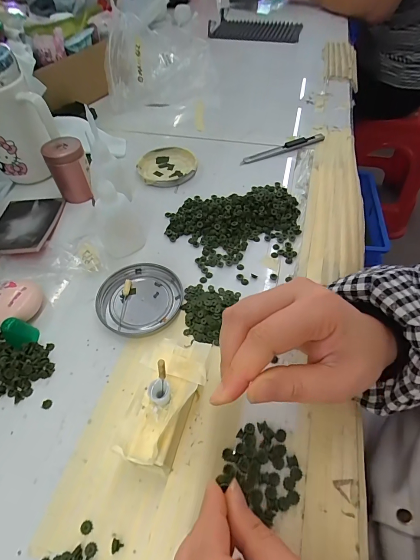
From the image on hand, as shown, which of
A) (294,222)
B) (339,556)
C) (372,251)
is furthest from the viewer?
(372,251)

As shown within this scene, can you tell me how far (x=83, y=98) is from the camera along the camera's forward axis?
54.6 cm

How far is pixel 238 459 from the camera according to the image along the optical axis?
220 millimetres

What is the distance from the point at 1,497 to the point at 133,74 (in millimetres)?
595

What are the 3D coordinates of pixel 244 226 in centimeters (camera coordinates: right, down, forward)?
(3.9, -5.9, 35.7)

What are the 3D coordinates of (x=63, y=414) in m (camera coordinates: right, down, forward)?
(-0.113, 0.103, 0.248)

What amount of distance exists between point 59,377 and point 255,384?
0.18 metres

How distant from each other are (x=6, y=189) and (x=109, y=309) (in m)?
0.25

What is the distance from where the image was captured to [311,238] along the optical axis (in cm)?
34.2

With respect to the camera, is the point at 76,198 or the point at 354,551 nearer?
the point at 354,551

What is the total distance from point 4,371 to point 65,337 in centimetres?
5.1

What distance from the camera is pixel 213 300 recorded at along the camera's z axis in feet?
0.98

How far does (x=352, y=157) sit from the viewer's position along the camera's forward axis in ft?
1.46

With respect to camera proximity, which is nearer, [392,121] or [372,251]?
[372,251]

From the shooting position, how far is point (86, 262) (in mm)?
332

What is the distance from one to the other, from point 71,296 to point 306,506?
26.3 centimetres

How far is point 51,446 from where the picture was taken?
23.5 centimetres

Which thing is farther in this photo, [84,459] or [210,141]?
[210,141]

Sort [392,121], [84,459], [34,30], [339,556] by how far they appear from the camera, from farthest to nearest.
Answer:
[392,121] → [34,30] → [84,459] → [339,556]

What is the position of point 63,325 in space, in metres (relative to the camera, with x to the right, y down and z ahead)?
(-0.135, 0.042, 0.296)

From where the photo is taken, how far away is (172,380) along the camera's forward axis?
8.98 inches

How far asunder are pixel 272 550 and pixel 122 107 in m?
0.61

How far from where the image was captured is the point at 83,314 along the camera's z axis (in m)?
0.30
